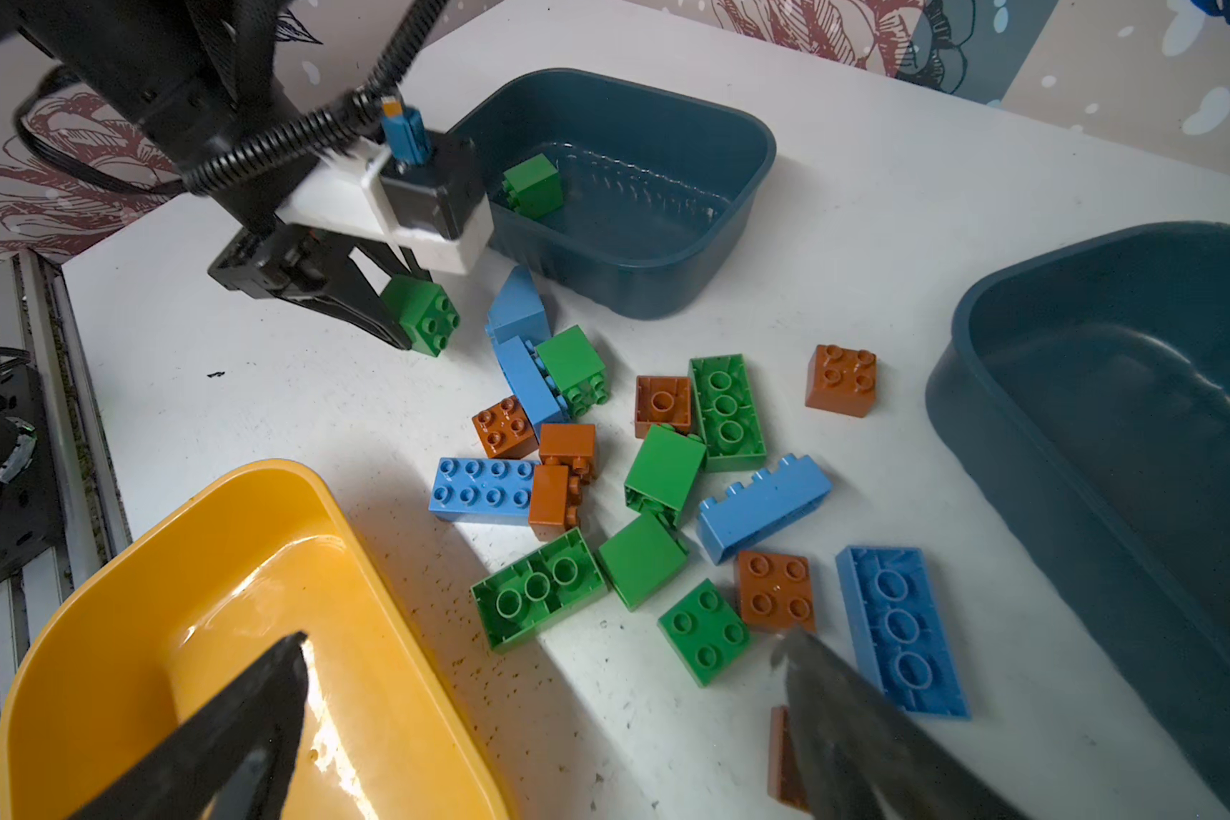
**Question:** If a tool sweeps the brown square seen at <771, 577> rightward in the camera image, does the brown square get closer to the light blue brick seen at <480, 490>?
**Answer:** No.

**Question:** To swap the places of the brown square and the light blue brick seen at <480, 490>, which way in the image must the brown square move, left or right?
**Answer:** Left.

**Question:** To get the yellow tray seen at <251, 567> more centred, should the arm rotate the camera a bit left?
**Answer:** Yes.

